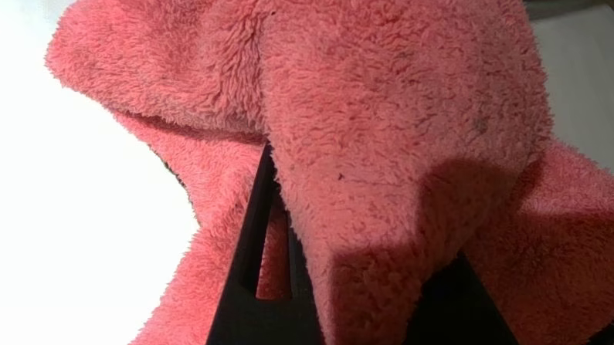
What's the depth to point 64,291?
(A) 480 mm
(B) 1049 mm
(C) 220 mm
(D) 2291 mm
C
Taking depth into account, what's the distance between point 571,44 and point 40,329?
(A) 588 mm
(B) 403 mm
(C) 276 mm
C
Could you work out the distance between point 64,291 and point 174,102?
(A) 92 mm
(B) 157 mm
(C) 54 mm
B
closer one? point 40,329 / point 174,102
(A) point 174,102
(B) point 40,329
A
